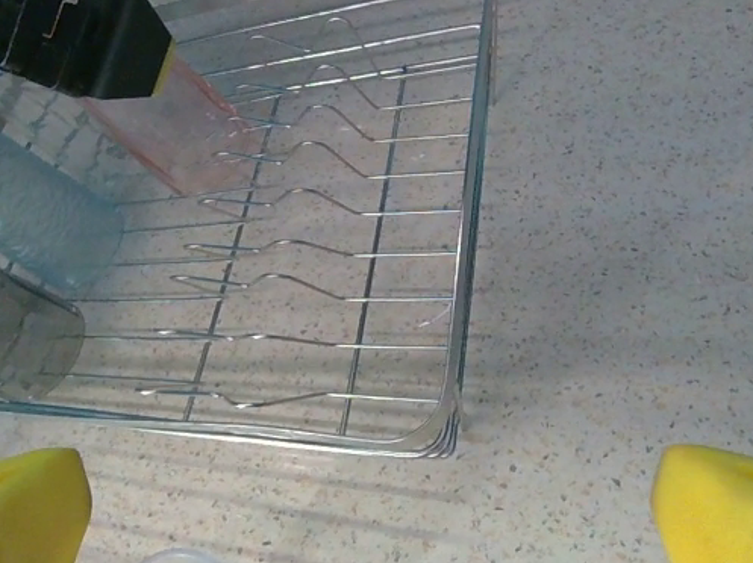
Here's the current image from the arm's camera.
[request] What's the lateral misalignment of the rack at (285, 307) relative to the jaws? Answer in centimetres.
[reply] 5.5 left
[request] how far do I still have to push forward to be even with the rack at (285, 307)
Answer in centimetres. Just the number.
[reply] 28.8
